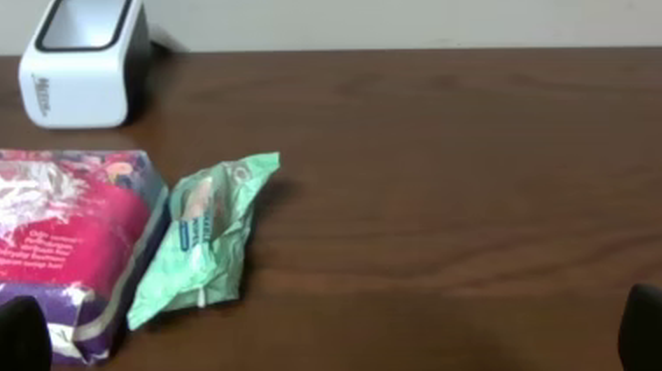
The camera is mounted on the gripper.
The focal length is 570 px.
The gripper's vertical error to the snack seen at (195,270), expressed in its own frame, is 4.2 inches down.
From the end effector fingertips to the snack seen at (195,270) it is 7.9 inches.
